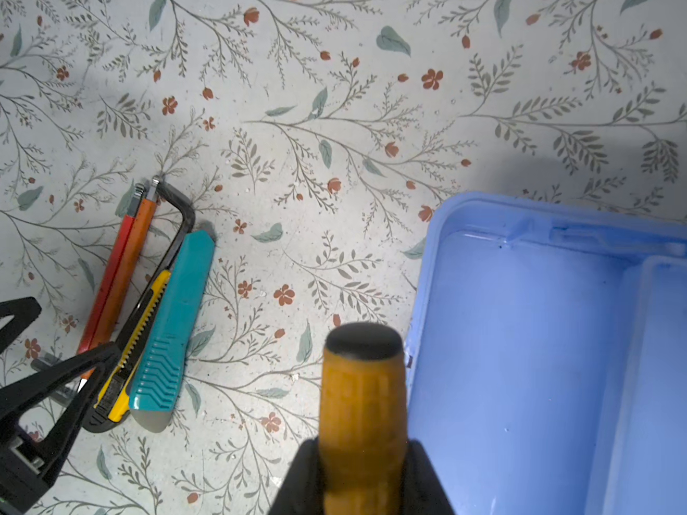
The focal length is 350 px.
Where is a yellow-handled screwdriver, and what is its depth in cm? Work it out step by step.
Position in the image: (362, 381)
Opposite edges: (317, 449), (405, 453)
Size in pixels = sqrt((405 - 317)**2 + (453 - 449)**2) = 88 px
Physical size ~ 2.0 cm
Depth = focal length * physical size / size in pixels = 350 * 2.0 / 88 = 8.0 cm
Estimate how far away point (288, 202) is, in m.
0.294
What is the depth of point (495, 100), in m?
0.268
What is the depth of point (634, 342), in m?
0.153
